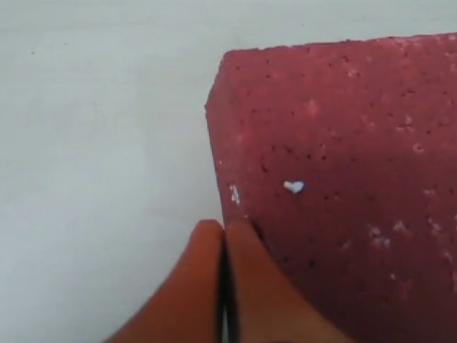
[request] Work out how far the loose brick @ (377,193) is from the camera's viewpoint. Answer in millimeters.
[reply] 114 millimeters
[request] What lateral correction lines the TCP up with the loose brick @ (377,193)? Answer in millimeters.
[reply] 38 millimeters to the right
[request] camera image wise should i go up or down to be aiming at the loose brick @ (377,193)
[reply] up
